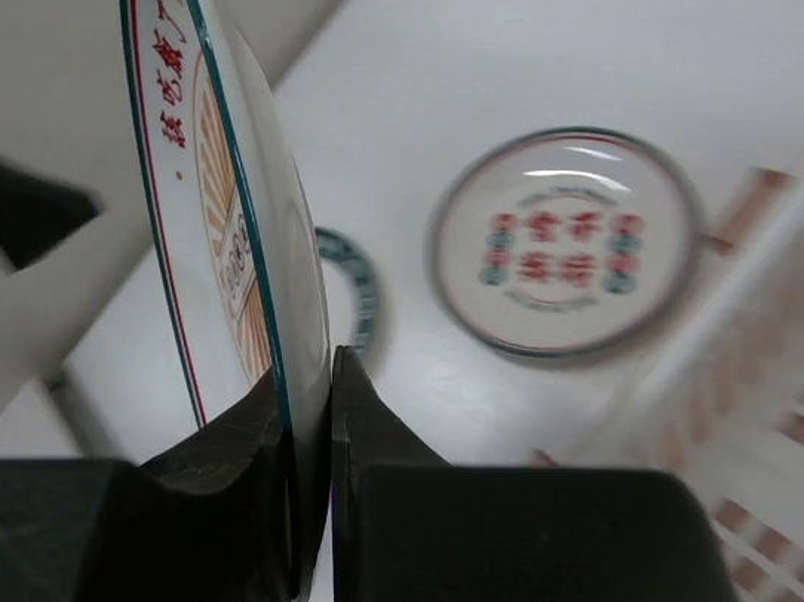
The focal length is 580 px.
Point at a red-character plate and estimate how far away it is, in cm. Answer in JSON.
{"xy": [564, 248], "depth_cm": 46.3}
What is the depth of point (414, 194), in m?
0.56
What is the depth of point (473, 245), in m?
0.51
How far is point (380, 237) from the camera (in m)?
0.56
